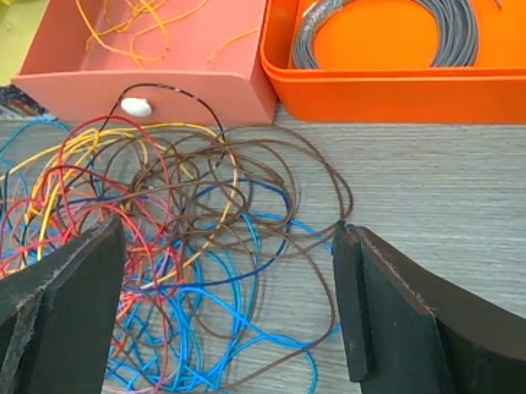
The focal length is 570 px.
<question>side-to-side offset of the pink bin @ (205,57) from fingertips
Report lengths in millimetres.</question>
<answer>Left: 24 millimetres</answer>
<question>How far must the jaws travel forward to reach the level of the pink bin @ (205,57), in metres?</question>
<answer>0.267 metres</answer>
